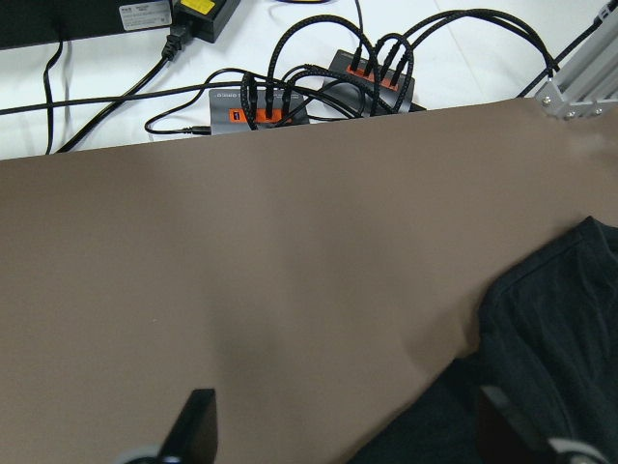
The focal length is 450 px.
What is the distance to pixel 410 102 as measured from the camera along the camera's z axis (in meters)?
0.46

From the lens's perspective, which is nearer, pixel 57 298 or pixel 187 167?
pixel 57 298

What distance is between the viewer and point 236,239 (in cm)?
31.2

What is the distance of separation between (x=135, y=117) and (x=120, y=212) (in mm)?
146

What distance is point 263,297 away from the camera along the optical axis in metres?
0.30

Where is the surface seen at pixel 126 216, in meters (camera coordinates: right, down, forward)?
(-0.125, -0.012, 0.305)

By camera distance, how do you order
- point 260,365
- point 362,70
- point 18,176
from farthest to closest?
1. point 362,70
2. point 18,176
3. point 260,365

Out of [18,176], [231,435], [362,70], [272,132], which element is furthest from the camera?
[362,70]

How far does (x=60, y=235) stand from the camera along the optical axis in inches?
11.47

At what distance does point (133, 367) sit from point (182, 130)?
8.76 inches

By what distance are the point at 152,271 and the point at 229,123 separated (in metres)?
0.17

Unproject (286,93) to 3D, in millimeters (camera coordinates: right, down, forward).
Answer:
(-20, -124, 395)

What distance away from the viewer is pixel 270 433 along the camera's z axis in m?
0.26

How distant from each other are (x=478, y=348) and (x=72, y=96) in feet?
1.33

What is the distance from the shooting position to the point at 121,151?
32.4cm

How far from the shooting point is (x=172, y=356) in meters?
0.27

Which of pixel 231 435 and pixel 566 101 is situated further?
pixel 566 101

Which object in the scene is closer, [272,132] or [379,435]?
[379,435]

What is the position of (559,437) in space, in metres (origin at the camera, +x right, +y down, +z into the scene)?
(0.156, 0.127, 0.279)

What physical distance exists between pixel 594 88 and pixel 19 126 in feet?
1.65

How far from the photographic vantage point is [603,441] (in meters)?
0.29

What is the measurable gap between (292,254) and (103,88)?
259 mm

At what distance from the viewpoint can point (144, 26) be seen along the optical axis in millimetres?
460
